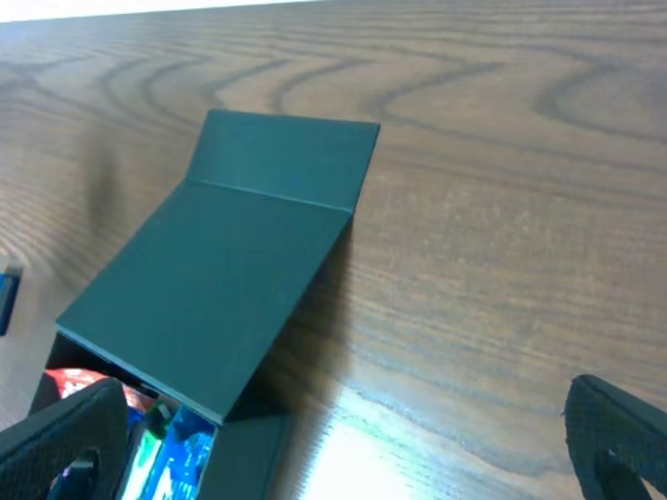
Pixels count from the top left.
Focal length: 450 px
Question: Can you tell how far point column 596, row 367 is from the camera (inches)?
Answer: approximately 10.4 inches

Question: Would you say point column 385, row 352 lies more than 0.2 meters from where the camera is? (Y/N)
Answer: Y

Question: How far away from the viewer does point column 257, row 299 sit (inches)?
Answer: approximately 13.3 inches

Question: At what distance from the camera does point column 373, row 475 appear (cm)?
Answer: approximately 31.2 centimeters

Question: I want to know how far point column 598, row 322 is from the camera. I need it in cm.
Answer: approximately 27.0 centimeters

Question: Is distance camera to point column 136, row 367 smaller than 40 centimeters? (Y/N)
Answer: Y

